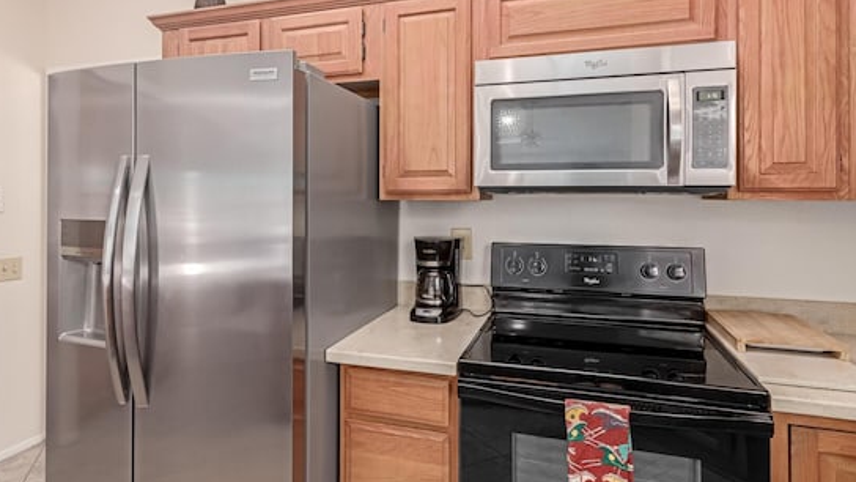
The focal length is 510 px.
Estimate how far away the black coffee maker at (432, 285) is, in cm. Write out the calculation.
Endpoints: (436, 236), (435, 323)
True size ≈ 32.5 cm
Size in pixels = √((436 − 435)² + (323 − 236)²) = 87 px
Depth = focal length × true size ÷ size in pixels = 510 × 32.5 ÷ 87 = 190.5 cm
